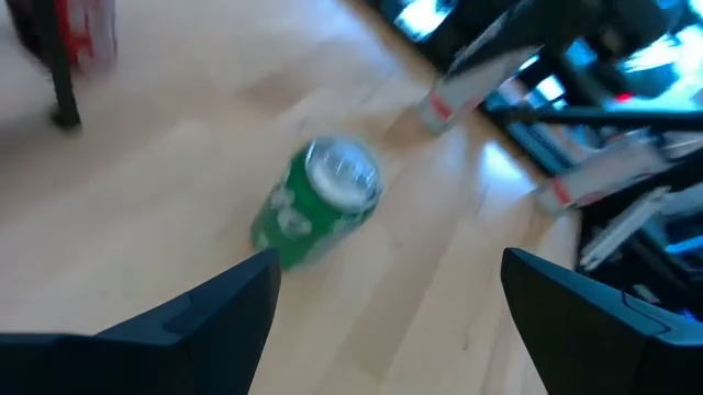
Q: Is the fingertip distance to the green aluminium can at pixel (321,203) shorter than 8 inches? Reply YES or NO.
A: YES
